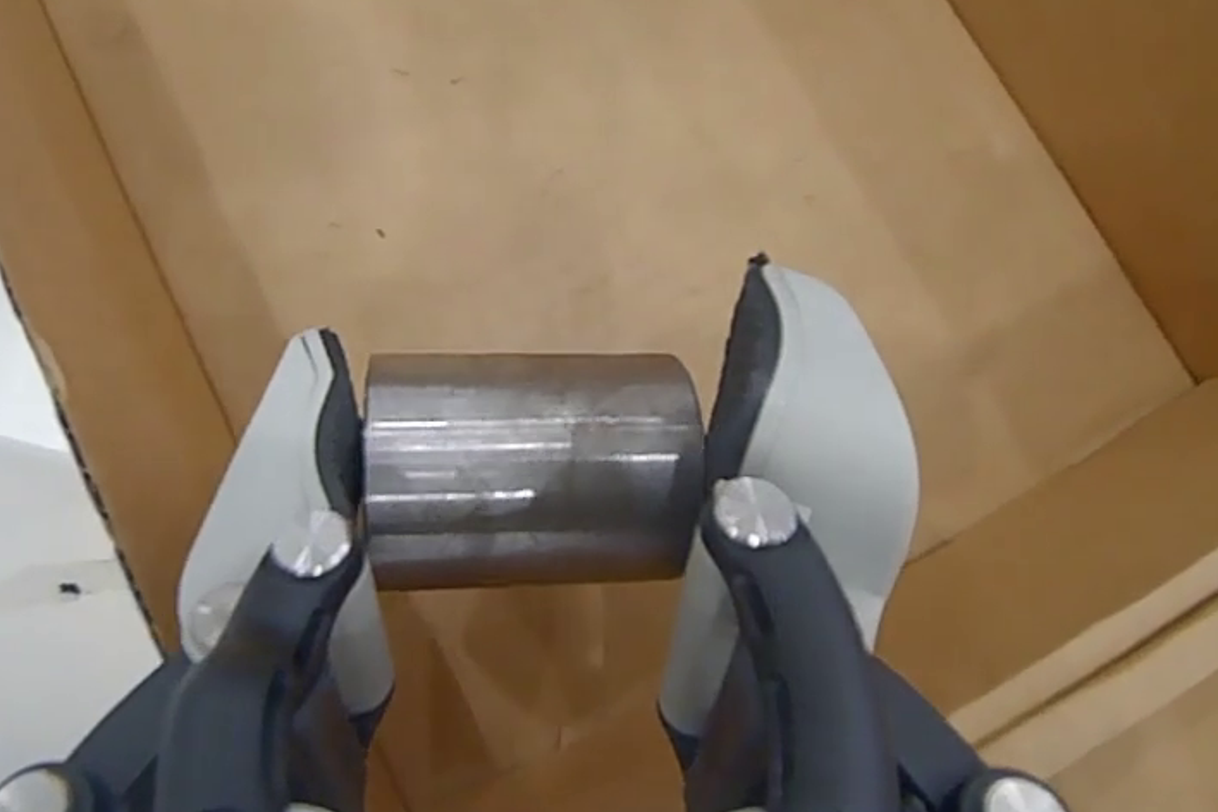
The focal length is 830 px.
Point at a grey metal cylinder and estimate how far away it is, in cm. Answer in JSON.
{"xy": [503, 470], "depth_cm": 10.9}
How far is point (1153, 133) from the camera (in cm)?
16.1
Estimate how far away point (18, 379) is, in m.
0.190
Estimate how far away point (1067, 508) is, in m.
0.159
